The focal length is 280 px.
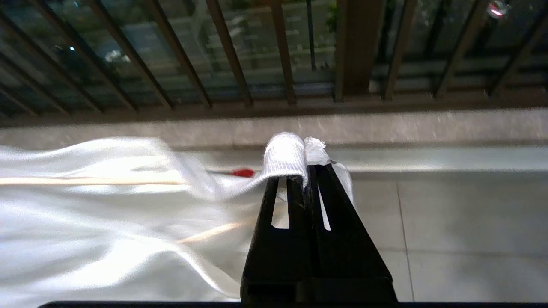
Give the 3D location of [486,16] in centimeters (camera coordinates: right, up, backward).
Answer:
(42.1, 27.6, -54.2)

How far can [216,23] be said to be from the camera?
0.594 m

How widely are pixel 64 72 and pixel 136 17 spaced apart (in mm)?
329

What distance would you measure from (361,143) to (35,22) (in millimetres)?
849

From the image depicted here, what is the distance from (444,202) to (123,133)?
1.088 metres

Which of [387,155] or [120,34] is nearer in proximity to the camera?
[120,34]

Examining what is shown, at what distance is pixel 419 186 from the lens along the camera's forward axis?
3.088 ft

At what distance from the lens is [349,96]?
2.515ft

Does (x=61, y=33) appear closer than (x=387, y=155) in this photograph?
Yes

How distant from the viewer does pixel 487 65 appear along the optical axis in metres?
0.655

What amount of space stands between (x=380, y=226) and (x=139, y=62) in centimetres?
85.9

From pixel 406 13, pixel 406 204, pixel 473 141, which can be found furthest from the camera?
pixel 406 204

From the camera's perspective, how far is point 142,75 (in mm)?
744

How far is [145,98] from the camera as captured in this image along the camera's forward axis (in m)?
0.863

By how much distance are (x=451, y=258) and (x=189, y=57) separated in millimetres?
935

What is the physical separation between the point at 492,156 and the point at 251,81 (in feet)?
2.416

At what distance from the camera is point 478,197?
0.886 metres

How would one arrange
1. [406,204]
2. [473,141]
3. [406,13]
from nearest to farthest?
[406,13], [473,141], [406,204]

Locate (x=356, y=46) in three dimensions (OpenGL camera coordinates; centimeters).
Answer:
(18.9, 25.4, -64.0)

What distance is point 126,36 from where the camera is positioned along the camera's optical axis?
25.99 inches

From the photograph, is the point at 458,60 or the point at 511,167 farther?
the point at 511,167

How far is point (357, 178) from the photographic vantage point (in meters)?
0.978

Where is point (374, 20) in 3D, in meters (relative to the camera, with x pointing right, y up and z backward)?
(0.214, 0.289, -0.588)
